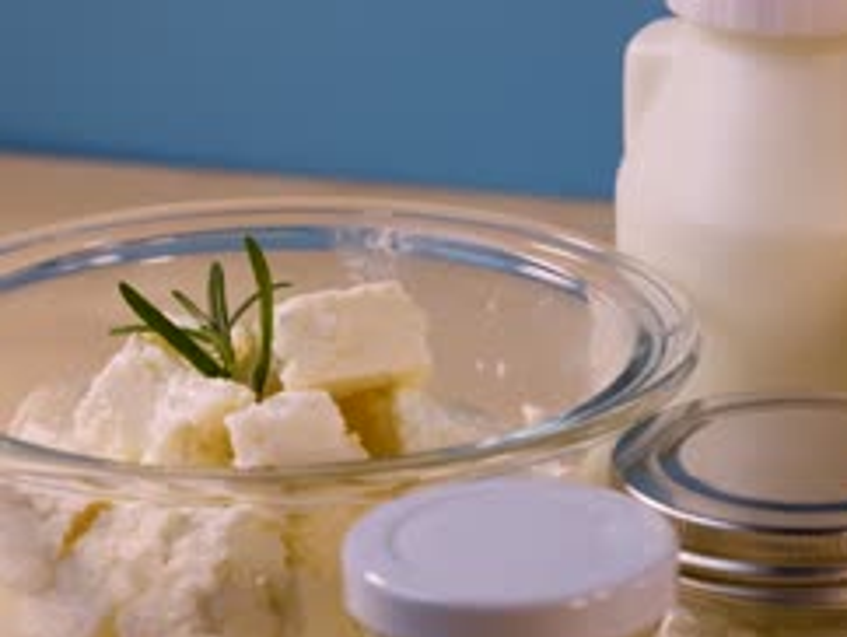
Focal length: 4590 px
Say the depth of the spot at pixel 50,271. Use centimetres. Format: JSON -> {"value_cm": 94.4}
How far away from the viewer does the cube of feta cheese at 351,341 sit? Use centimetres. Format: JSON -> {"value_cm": 87.0}
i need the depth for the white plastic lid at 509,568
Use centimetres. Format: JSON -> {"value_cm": 76.5}
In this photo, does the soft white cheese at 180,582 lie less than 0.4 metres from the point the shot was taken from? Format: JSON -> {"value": false}
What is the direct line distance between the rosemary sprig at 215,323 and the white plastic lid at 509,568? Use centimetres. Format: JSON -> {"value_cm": 14.6}
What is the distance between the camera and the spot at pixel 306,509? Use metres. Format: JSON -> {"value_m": 0.845}
